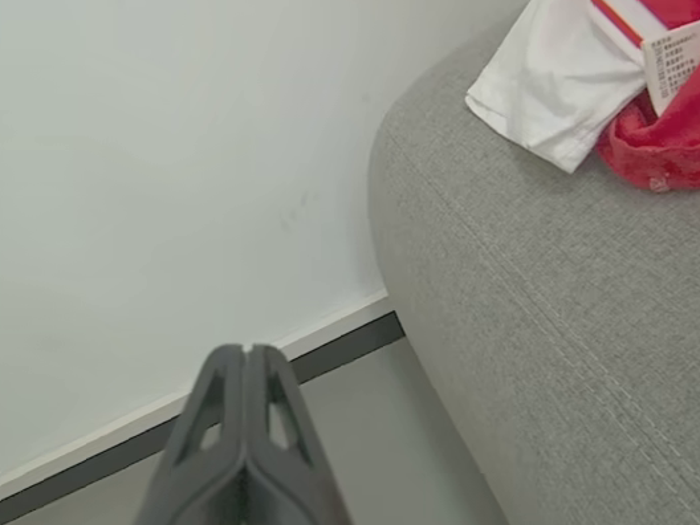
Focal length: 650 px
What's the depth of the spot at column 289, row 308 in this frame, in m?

roughly 0.709 m

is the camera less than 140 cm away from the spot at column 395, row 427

yep

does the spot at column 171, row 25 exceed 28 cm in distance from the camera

yep

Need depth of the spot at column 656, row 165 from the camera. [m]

roughly 0.257 m

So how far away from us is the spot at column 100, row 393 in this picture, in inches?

roughly 27.4 in

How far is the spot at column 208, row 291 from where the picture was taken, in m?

roughly 0.668 m

